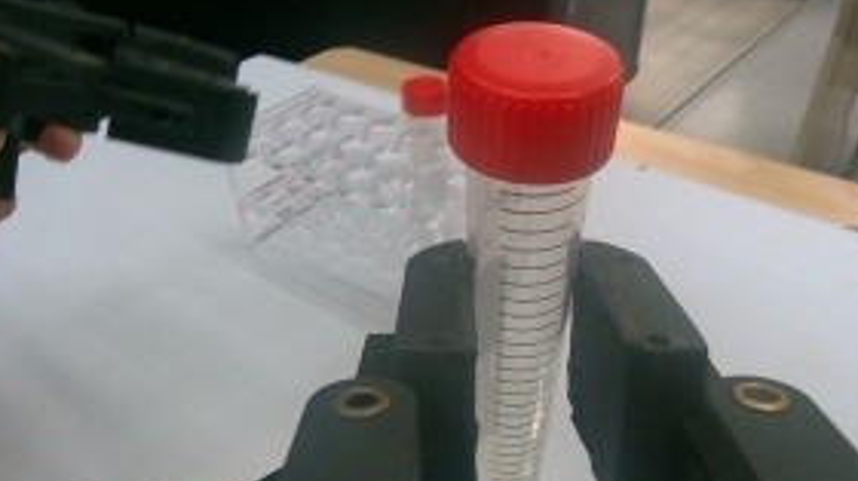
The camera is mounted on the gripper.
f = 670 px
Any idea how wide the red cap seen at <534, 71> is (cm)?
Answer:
Looks like 1.8 cm.
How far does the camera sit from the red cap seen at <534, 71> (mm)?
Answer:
That's 68 mm.
